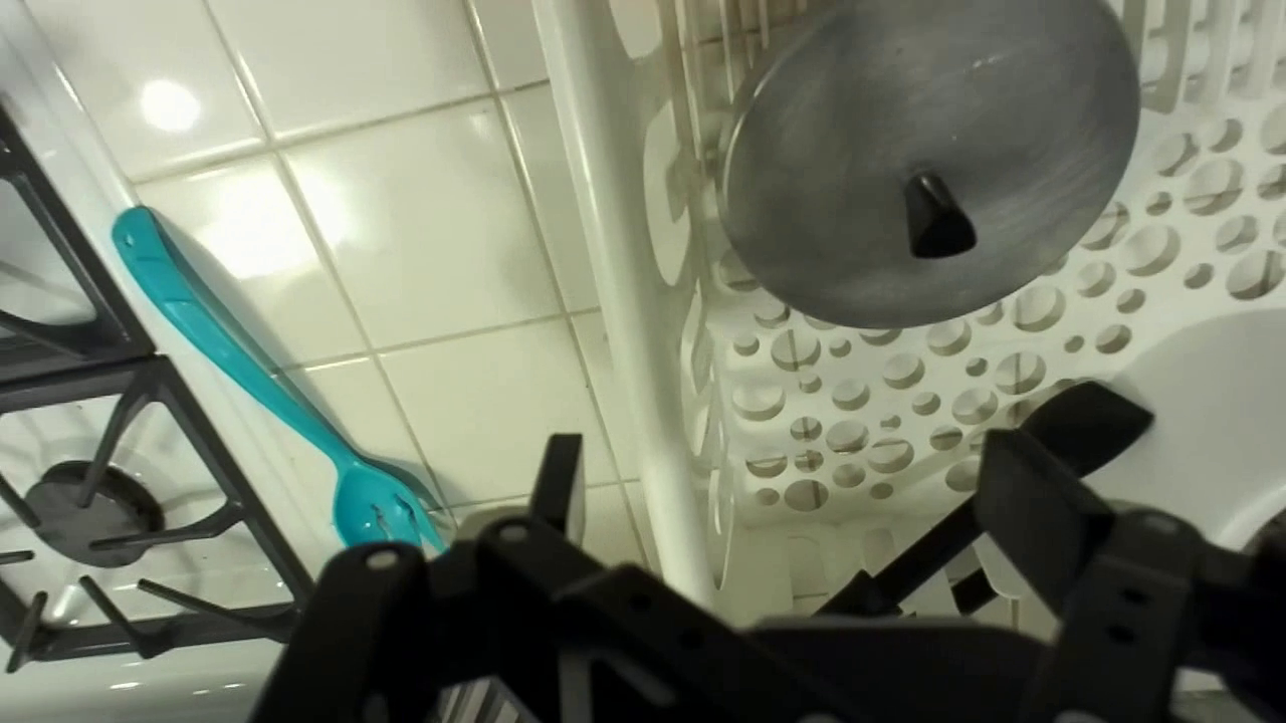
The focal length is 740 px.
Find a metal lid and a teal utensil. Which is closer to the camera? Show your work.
Metal lid: at (930, 134), depth ≈ 26.7 cm
Teal utensil: at (382, 515), depth ≈ 46.3 cm
Compare the depths: 26.7 < 46.3
Closer to the camera: metal lid
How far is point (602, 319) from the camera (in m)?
0.390
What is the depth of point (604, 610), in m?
0.089
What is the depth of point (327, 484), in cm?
46.4
